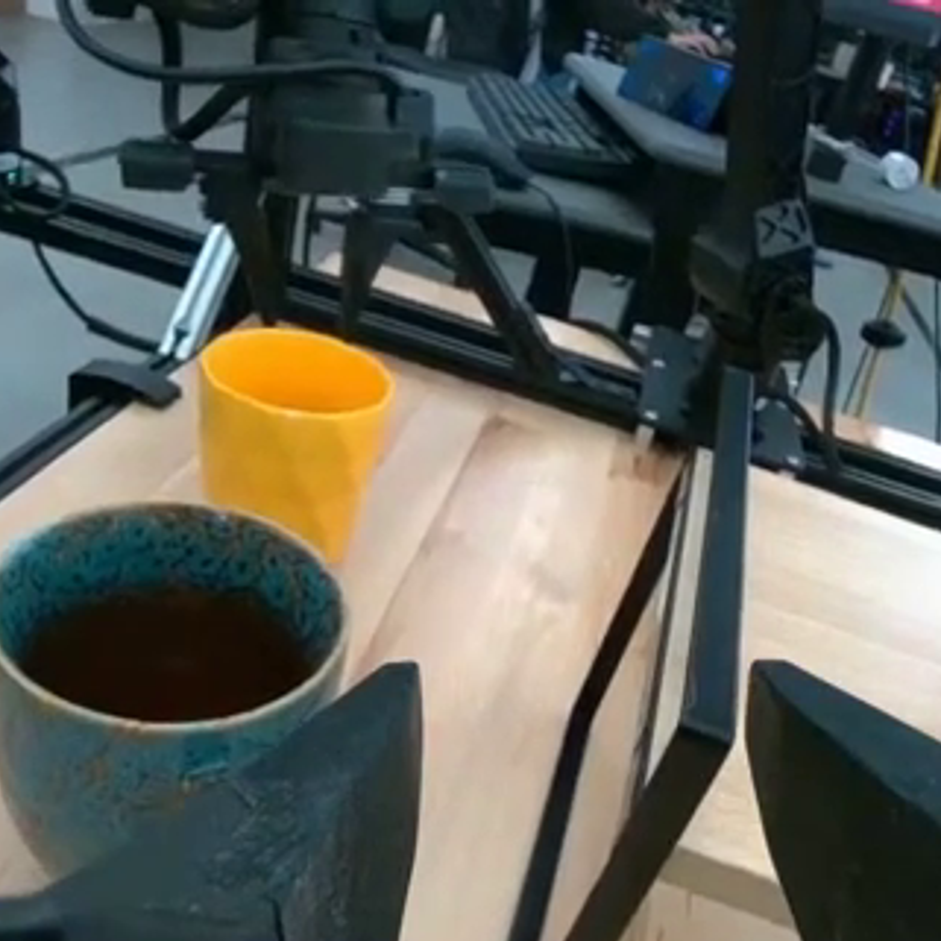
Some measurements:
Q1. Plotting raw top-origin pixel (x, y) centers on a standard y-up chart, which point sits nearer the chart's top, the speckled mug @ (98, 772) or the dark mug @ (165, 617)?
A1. the speckled mug

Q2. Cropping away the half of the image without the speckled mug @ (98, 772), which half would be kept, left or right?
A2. left

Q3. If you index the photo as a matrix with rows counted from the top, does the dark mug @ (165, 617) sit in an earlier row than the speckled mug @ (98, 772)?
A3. yes

